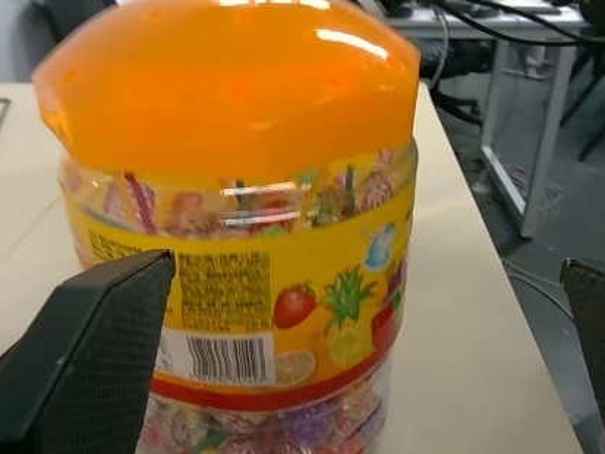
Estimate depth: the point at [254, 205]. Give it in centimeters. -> 16.2 cm
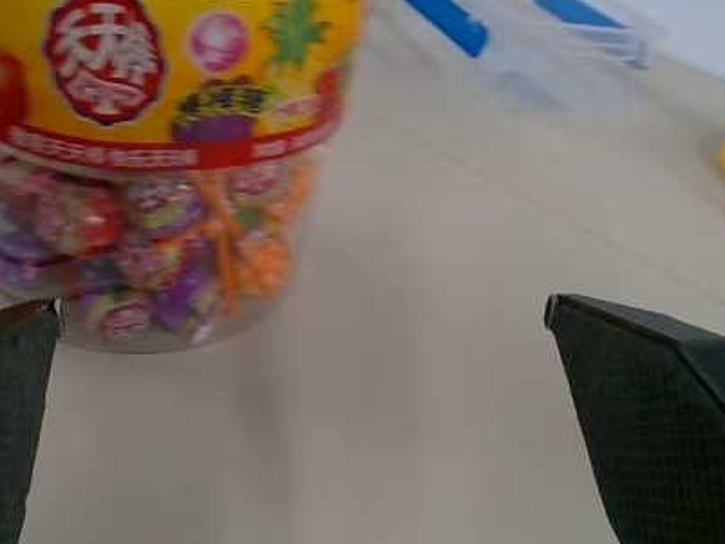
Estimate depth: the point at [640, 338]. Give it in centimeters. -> 8.2 cm
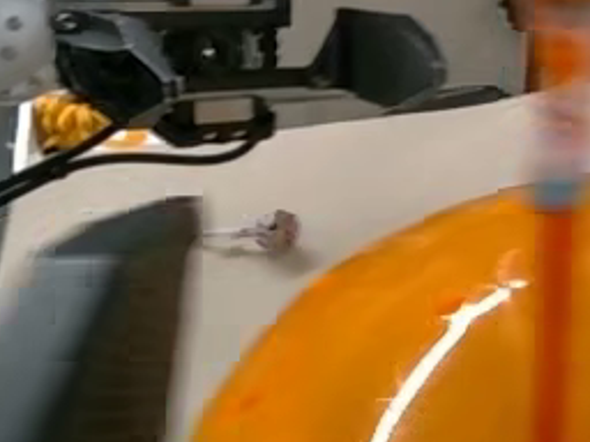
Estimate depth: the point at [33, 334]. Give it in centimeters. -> 7.1 cm
